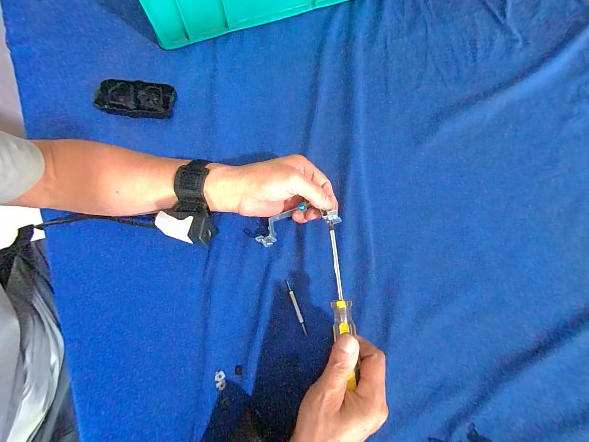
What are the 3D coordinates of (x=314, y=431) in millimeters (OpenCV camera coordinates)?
(18, 188, 237)

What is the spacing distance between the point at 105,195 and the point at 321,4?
18.95 inches

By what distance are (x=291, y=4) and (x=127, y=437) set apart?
0.698 meters

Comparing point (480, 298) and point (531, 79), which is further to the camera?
point (531, 79)

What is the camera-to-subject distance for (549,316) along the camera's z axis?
1.107ft

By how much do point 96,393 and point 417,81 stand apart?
2.253ft

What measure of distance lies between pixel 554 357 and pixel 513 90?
1.296ft

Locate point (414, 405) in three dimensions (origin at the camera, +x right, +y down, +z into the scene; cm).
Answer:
(14.2, 21.8, 31.4)

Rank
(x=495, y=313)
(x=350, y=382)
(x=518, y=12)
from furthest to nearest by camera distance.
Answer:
(x=518, y=12) → (x=495, y=313) → (x=350, y=382)

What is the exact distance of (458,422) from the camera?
30.5cm

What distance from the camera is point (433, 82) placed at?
1.437 ft

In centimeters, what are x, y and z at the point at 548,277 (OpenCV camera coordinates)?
(33.8, 7.5, 35.3)

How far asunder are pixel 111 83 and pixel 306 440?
516 millimetres

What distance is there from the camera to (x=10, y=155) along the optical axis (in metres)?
0.255

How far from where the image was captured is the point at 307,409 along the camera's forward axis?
0.249 meters

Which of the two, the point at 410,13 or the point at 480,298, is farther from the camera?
the point at 410,13

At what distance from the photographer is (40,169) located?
0.288 meters

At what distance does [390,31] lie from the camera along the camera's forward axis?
1.542 feet

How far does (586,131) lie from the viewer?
0.420 meters

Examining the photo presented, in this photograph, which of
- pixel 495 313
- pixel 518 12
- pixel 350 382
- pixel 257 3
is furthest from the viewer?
pixel 518 12

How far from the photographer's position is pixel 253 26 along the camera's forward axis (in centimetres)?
46.3

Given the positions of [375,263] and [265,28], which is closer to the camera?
[375,263]

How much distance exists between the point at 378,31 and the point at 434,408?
22.78 inches
